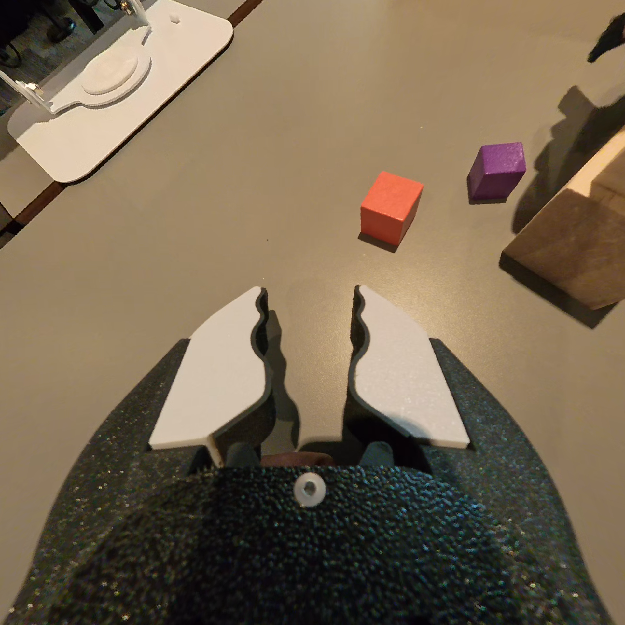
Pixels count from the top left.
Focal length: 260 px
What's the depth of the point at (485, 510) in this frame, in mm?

51

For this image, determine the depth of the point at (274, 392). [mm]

149

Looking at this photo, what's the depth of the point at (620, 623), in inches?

4

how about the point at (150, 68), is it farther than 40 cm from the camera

no

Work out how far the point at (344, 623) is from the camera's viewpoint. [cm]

4

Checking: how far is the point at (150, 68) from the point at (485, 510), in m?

0.40

